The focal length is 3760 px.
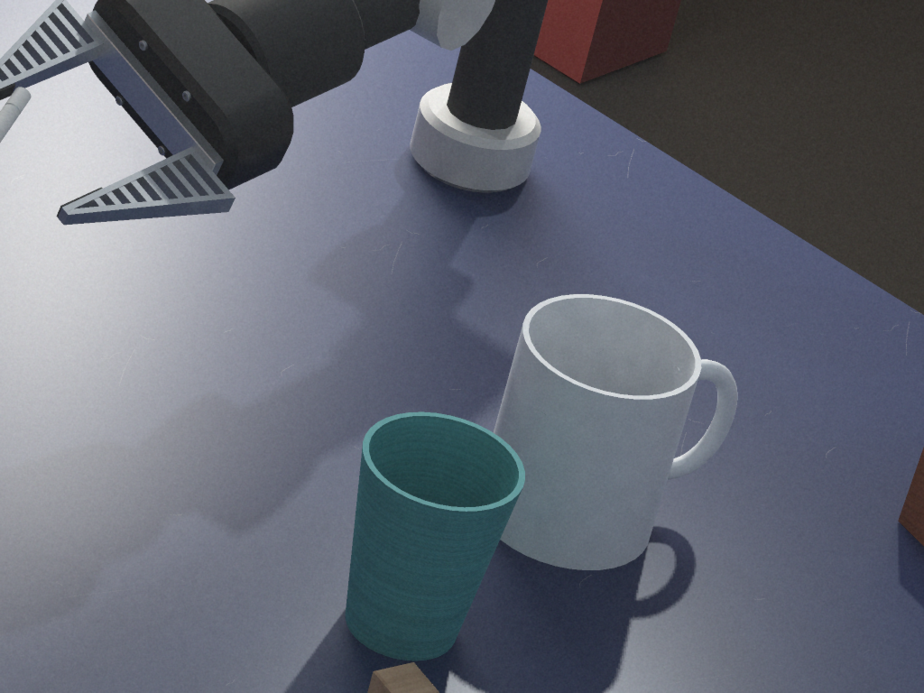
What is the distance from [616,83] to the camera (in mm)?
3594

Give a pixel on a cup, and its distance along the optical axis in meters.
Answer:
[425, 530], 1.693 meters

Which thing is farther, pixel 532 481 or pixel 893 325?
pixel 893 325

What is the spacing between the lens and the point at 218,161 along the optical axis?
1.78 meters

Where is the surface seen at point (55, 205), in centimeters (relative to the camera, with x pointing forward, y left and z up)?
(200.8, 21.7, 7.5)

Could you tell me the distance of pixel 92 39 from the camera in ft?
5.91

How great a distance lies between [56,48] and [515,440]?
11.39 inches

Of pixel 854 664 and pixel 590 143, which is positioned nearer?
pixel 854 664

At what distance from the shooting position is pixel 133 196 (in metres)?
1.76

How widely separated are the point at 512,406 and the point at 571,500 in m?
0.05

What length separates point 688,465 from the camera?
1.88 m

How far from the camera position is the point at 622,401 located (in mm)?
1781

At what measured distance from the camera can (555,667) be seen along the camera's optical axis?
176.5 centimetres

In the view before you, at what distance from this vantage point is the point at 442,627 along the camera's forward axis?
5.698 feet

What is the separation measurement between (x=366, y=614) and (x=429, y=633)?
3.0 centimetres

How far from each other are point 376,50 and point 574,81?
4.461ft

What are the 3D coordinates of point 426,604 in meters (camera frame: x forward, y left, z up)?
(1.722, 0.016, -0.118)

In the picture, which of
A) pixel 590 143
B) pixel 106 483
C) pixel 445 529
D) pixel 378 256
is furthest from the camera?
pixel 590 143
